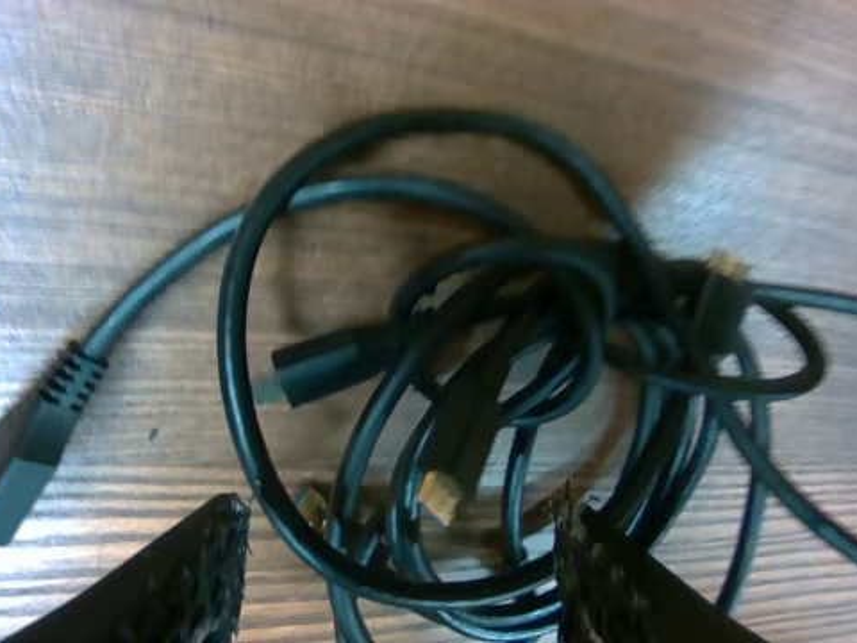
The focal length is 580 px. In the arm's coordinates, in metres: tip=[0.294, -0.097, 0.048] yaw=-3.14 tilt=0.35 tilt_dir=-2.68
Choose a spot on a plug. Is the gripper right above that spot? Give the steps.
Plug: at (13, 465)
Going straight down, the gripper lands at: (346, 411)
Error right in the picture ≈ -0.069 m
Error up in the picture ≈ -0.004 m
Picture right, in the arm's axes = (cos(yaw), sin(yaw)) = (cos(-3.14), sin(-3.14)) = (-1.000, -0.002)
Picture up, in the arm's axes = (-sin(yaw), cos(yaw)) = (0.002, -1.000)
Move = error right × picture right + error up × picture up = -0.069 × (-1.000, -0.002) + (-0.004) × (0.002, -1.000) = (0.069, 0.004) m
New position = tip + move = (0.294, -0.097) + (0.069, 0.004) = (0.363, -0.093) m
Distance to move = √(0.069² + 0.004²) = 0.069 m
Lined up (within 0.02 m)? 0.069 ≥ 0.02, so no
